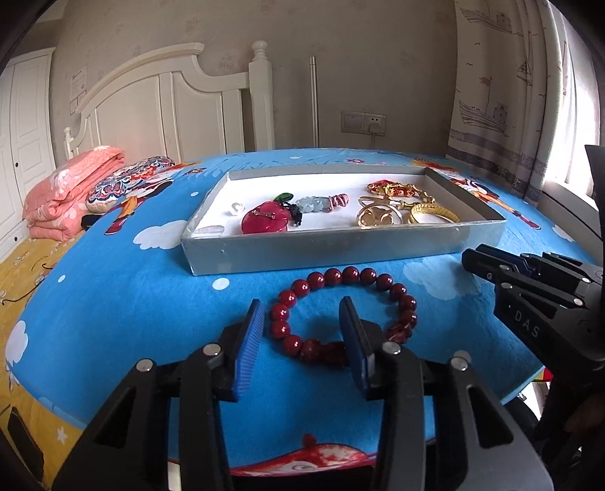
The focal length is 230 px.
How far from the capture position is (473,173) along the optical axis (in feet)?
1.498

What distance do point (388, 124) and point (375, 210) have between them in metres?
0.781

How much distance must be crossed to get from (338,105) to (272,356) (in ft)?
2.983

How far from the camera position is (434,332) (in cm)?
11.6

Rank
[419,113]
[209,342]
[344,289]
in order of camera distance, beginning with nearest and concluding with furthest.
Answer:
[209,342]
[344,289]
[419,113]

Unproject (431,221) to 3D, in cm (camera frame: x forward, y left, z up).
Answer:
(22.2, -13.9, 2.9)

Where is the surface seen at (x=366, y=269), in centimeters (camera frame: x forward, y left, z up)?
(15.5, -4.4, -1.4)

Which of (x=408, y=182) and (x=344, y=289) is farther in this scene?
(x=408, y=182)

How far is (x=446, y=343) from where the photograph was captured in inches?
4.27

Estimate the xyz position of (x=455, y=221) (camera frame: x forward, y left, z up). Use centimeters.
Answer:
(21.5, -16.9, 2.9)

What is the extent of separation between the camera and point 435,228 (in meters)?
0.158

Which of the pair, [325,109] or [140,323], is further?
[325,109]

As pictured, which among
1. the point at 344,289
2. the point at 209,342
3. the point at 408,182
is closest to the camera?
the point at 209,342

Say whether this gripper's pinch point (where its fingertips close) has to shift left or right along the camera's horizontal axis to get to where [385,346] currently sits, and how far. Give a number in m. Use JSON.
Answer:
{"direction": "right", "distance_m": 0.031}

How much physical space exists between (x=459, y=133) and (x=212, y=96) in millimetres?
916

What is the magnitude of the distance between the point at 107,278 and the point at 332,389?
0.212 metres

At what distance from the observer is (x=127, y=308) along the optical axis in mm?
134

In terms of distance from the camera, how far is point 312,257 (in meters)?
0.164

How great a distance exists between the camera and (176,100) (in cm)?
75.9

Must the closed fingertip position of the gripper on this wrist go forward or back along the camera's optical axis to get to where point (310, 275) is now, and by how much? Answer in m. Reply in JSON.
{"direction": "forward", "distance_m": 0.022}

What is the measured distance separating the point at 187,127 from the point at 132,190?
2.045ft

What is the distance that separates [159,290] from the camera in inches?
5.99

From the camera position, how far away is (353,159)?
18.35 inches

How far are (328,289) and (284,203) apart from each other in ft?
0.405

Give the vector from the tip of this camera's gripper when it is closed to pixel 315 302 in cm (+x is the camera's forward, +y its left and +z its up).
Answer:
(1.3, -0.9, 0.1)

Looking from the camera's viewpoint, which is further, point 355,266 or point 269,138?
point 269,138

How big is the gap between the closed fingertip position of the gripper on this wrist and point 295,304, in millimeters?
12
